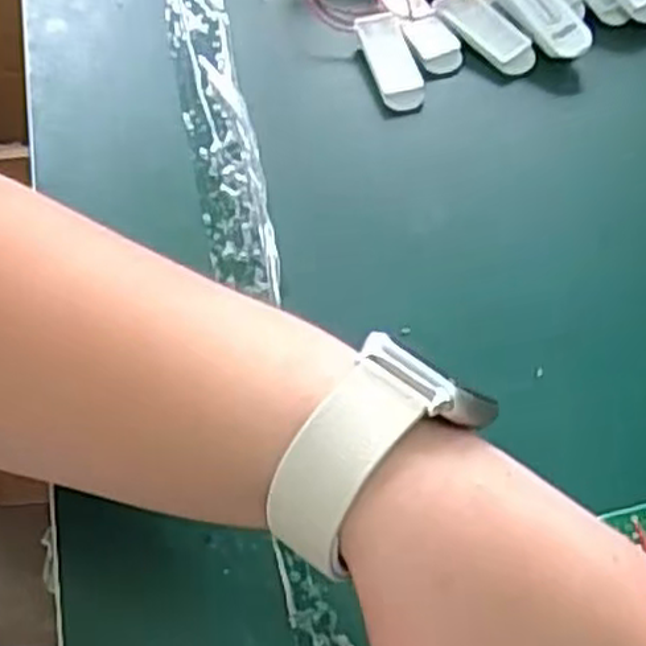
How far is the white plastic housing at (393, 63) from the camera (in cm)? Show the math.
Edges: (370, 15), (411, 112)
Real span ≈ 5.1 cm
Apparent span = √((411 - 370)² + (112 - 15)²) = 105 px
Focal length ≈ 910 px
Depth = focal length · real span / apparent span = 910 · 5.1 / 105 = 44.2 cm
